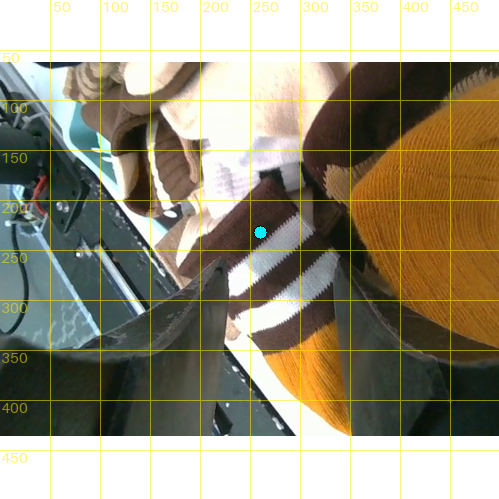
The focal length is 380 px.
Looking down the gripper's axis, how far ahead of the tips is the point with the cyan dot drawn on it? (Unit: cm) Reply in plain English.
1.4 cm more.
